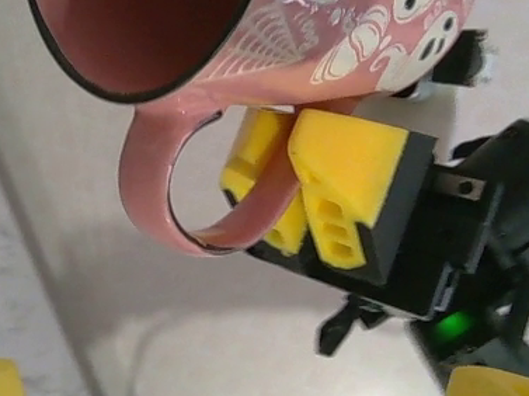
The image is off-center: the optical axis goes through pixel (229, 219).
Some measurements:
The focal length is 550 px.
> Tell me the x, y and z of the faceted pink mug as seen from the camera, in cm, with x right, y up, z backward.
-1.4, 6.9, -17.3
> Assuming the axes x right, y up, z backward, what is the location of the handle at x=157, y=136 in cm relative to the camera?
-1.8, 2.1, -13.8
